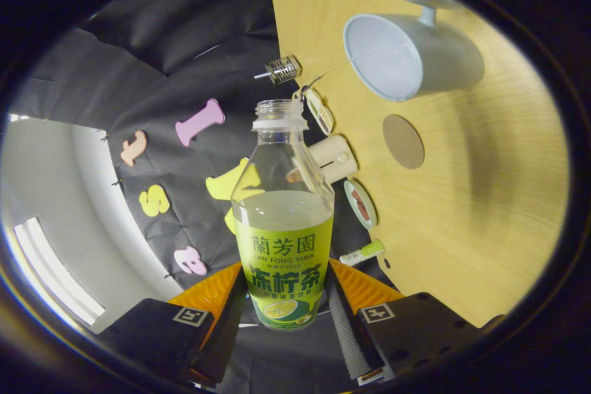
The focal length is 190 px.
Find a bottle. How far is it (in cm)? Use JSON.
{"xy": [282, 205], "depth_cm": 8.8}
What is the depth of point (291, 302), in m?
0.100
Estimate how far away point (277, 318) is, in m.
0.104
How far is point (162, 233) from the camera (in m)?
1.006
